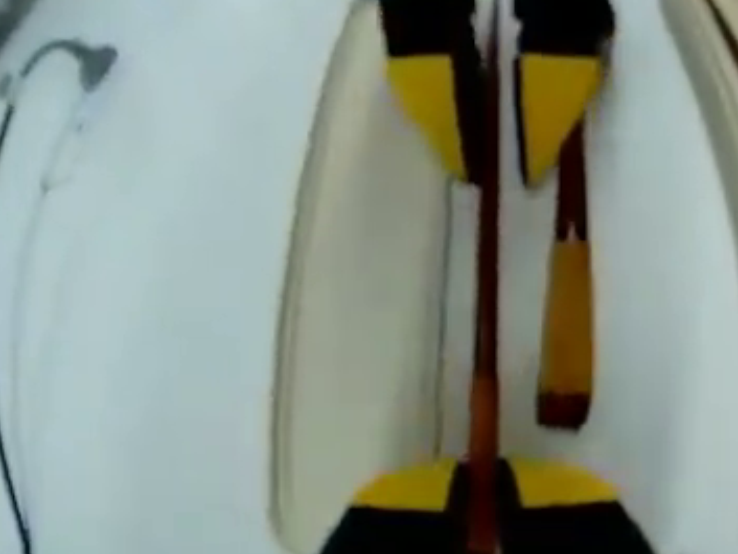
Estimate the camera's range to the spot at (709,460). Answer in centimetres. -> approx. 9.5 cm
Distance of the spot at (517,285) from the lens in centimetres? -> approx. 13.0 cm
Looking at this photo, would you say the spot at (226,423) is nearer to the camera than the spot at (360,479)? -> no
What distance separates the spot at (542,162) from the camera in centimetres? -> approx. 12.1 cm
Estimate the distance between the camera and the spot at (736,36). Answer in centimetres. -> approx. 12.3 cm
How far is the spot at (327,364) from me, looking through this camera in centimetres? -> approx. 14.3 cm
